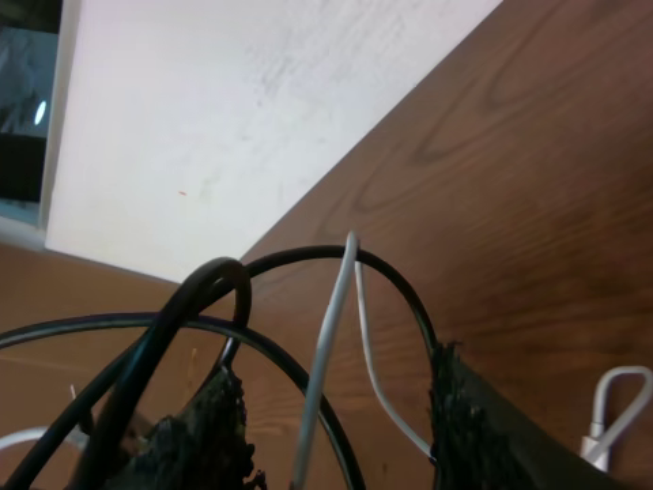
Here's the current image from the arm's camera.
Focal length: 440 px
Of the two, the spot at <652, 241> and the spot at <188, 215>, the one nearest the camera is the spot at <652, 241>.
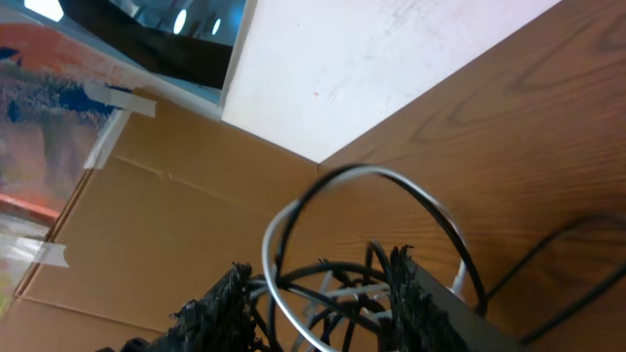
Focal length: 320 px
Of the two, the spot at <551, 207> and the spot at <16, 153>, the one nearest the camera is the spot at <551, 207>.
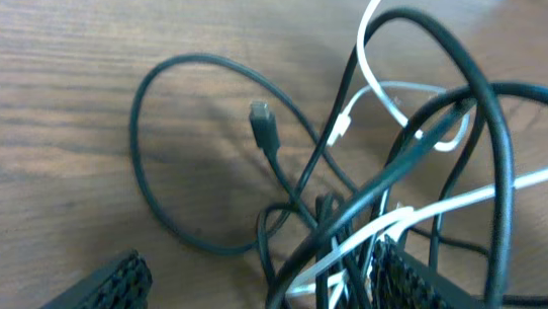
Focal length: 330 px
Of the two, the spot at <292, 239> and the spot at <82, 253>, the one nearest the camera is the spot at <82, 253>.
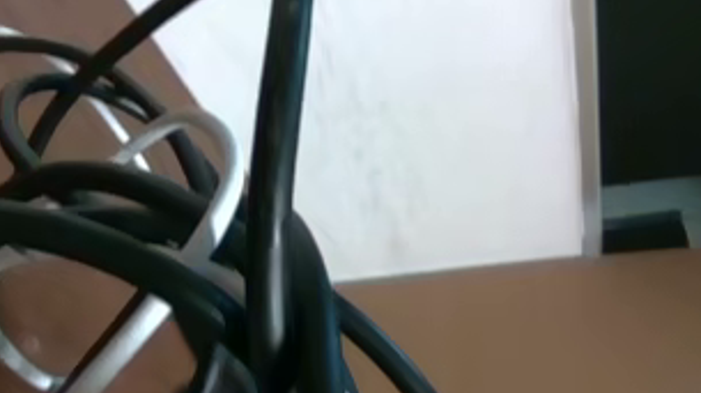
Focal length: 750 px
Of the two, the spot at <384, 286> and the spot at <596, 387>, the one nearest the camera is the spot at <596, 387>.
